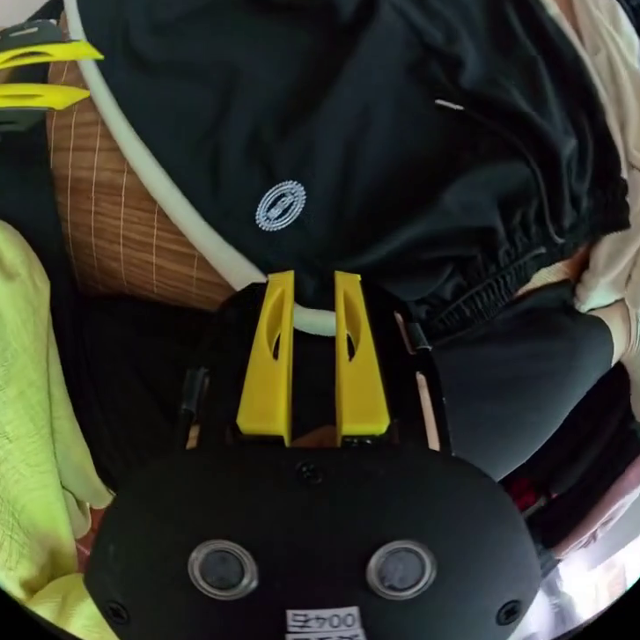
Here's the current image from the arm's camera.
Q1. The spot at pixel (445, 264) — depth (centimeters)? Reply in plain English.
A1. The camera sees the spot at pixel (445, 264) at a depth of 19.2 centimetres.

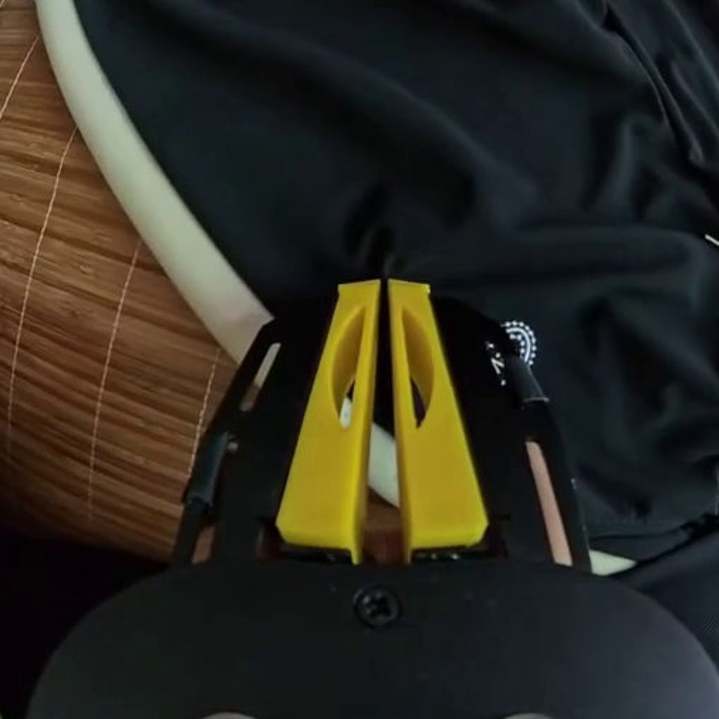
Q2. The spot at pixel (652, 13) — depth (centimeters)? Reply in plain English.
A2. The camera sees the spot at pixel (652, 13) at a depth of 14.8 centimetres.

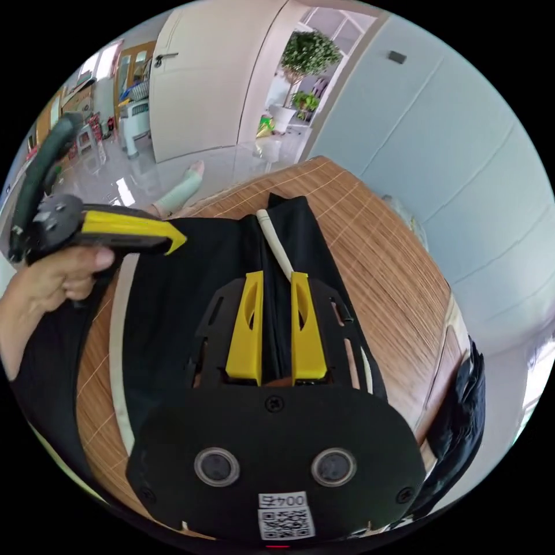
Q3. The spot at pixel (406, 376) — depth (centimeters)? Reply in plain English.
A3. The camera sees the spot at pixel (406, 376) at a depth of 27.9 centimetres.

